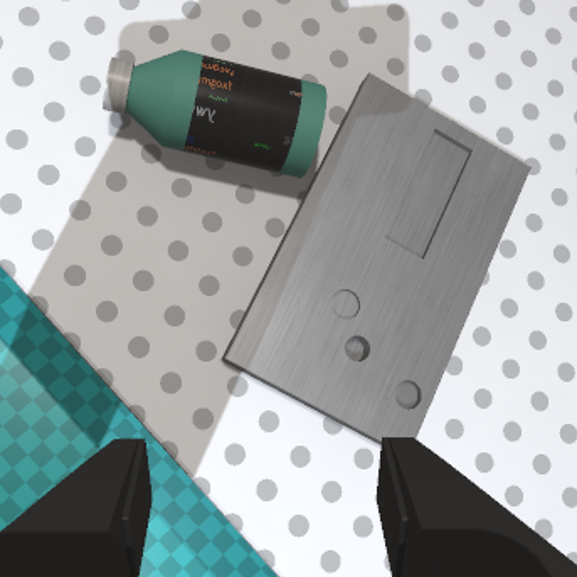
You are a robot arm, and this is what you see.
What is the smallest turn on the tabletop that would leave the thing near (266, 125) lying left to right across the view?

approximately 9 degrees

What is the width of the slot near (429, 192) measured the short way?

approximately 1 inch

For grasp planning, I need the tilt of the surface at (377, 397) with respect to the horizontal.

approximately 0 degrees

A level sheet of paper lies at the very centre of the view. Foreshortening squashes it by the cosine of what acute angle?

approximately 18 degrees

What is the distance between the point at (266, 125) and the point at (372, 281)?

approximately 5 inches

